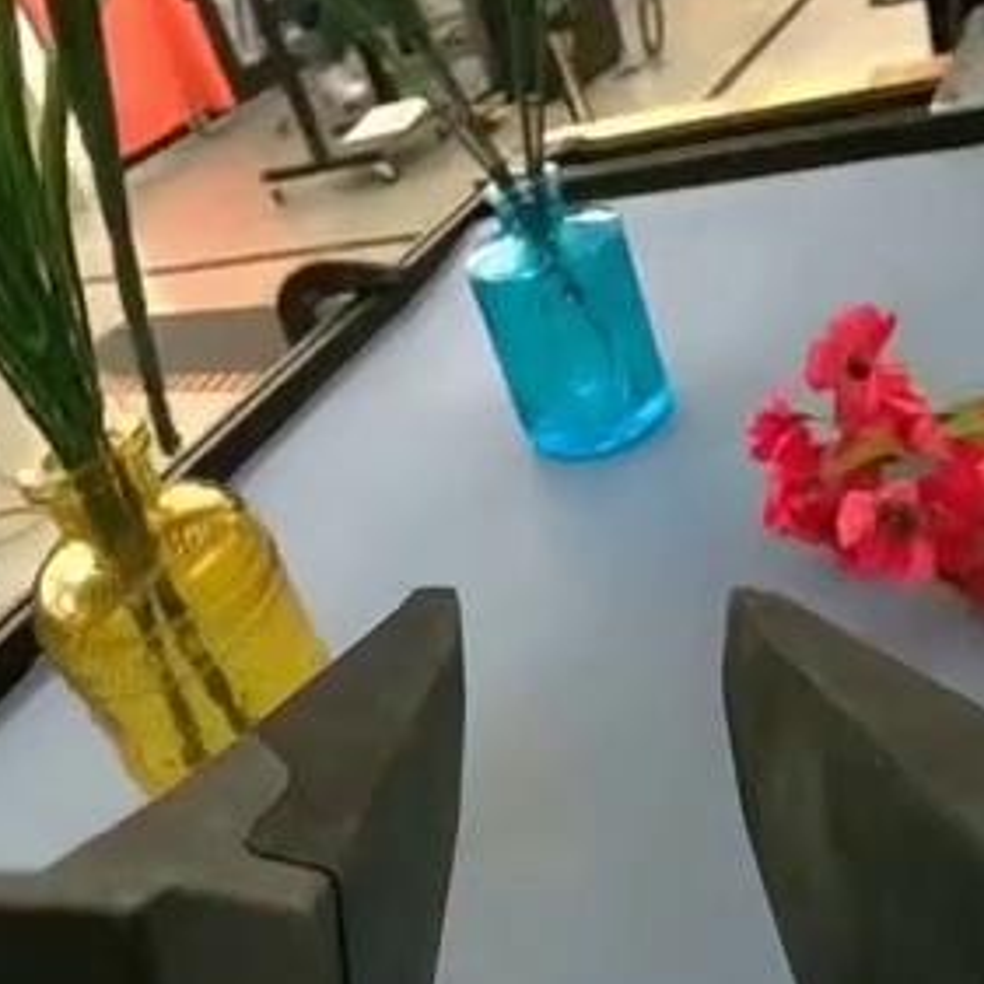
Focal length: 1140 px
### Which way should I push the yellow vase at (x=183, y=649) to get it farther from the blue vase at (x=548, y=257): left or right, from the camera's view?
left

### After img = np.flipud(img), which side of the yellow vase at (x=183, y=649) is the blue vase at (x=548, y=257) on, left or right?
right

